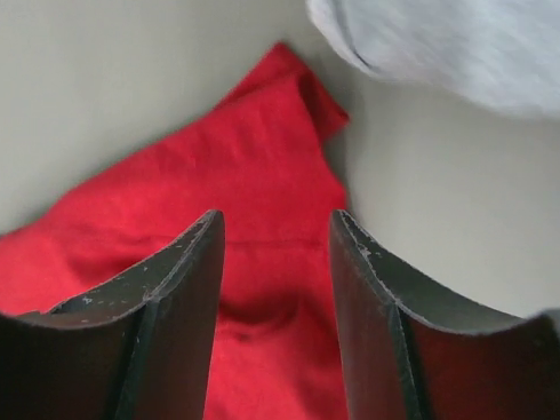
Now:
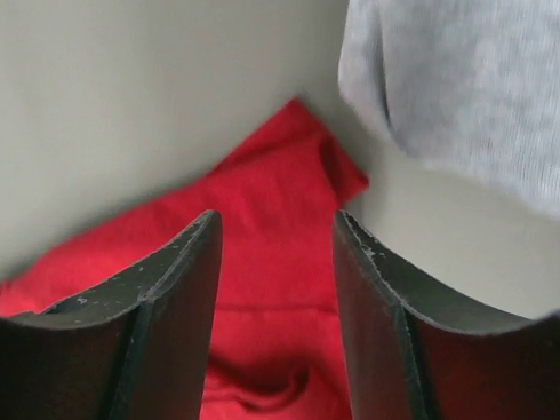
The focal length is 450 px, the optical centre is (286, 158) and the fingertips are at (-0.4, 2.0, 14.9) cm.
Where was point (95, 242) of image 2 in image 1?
[106, 182]
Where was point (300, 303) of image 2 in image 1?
[289, 239]
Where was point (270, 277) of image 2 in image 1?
[260, 212]
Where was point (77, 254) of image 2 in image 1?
[91, 195]
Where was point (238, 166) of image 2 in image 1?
[230, 104]
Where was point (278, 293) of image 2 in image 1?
[268, 229]
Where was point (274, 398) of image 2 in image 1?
[264, 327]
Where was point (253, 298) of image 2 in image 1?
[245, 233]
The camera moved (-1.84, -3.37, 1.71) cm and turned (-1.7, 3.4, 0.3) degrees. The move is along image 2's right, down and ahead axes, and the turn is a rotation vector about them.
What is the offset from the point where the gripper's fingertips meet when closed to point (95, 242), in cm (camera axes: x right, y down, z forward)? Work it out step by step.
Match in image 1: (106, 182)
Lens distortion: small
With the camera's turn undone = (106, 182) rotated by (1.7, -3.4, -0.3) degrees = (75, 170)
Parallax in y = 170 - 242 = -72 px
Pixels from centre = 170 - 158 = 12 px
Depth = (focal length · move down - pixels from centre · move ahead) / parallax = (450 · (-3.37) - 12 · 1.71) / (-72) = (-1516.5 - 20.52) / (-72) = -1537.02 / (-72) = 21.3 cm
Right of the camera = (x - centre x) · depth / focal length = (95 - 286) · 21.3 / 450 = -9.0 cm
Down from the camera = (y - centre y) · depth / focal length = (242 - 158) · 21.3 / 450 = 4.0 cm
Offset = (right, down, depth) - fingertips = (-9.0, 4.0, 21.3) - (-0.4, 2.0, 14.9) = (-8.6, 2.0, 6.4) cm
Between the fingers? no
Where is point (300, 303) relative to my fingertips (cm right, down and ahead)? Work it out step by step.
Match in image 1: (289, 239)
Lens distortion: small
With the camera's turn undone = (289, 239) rotated by (1.7, -3.4, -0.3) degrees = (263, 225)
Parallax in y = 225 - 303 = -78 px
Pixels from centre = 225 - 158 = 67 px
Depth = (focal length · move down - pixels from centre · move ahead) / parallax = (450 · (-3.37) - 67 · 1.71) / (-78) = (-1516.5 - 114.57) / (-78) = -1631.07 / (-78) = 20.9 cm
Right of the camera = (x - centre x) · depth / focal length = (300 - 286) · 20.9 / 450 = 0.7 cm
Down from the camera = (y - centre y) · depth / focal length = (303 - 158) · 20.9 / 450 = 6.7 cm
Offset = (right, down, depth) - fingertips = (0.7, 6.7, 20.9) - (-0.4, 2.0, 14.9) = (1.1, 4.7, 6.0) cm
Between the fingers? no
